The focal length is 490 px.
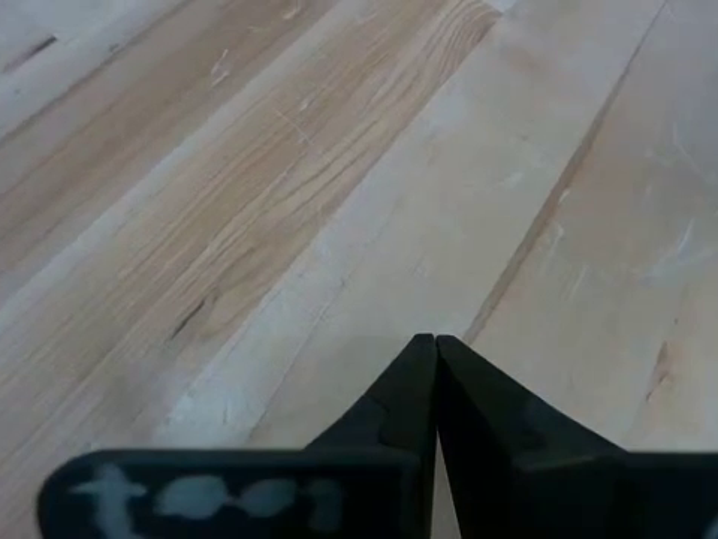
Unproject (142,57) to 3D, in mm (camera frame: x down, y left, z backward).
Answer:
(-57, 58, -135)

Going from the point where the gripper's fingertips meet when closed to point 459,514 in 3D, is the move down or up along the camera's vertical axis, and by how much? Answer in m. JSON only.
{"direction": "down", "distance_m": 0.022}

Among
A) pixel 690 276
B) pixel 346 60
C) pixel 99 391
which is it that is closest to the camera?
pixel 99 391

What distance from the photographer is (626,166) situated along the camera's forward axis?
13.3 centimetres

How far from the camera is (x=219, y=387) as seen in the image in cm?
10.1

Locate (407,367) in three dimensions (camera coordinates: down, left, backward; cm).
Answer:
(1.7, -0.9, -8.6)

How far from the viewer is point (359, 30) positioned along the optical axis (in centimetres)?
14.6

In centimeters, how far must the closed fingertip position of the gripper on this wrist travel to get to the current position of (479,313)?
1.5

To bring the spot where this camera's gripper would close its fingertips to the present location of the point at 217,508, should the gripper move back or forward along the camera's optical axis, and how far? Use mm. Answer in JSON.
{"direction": "back", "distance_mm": 73}

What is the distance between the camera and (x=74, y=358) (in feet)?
0.335

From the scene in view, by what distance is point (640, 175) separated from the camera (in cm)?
13.2

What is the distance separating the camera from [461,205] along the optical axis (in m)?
0.123

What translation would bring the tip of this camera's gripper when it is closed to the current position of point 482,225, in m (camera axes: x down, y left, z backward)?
(-0.031, -0.013, -0.013)

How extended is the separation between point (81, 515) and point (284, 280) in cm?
7.7

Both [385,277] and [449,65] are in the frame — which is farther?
[449,65]

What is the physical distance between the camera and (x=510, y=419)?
6.6 centimetres

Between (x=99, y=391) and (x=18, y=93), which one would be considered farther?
(x=18, y=93)

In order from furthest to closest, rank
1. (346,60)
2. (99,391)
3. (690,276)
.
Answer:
(346,60) > (690,276) > (99,391)

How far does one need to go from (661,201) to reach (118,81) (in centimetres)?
15.0

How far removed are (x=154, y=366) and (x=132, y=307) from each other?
0.014 metres

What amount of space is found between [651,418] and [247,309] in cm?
9.4

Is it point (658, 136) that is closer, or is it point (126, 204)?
point (126, 204)

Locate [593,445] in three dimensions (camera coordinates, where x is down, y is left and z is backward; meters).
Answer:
(0.022, -0.029, -0.058)

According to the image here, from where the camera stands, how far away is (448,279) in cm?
11.5

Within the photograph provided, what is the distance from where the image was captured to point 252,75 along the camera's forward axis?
13.5cm

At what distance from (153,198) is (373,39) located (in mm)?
78
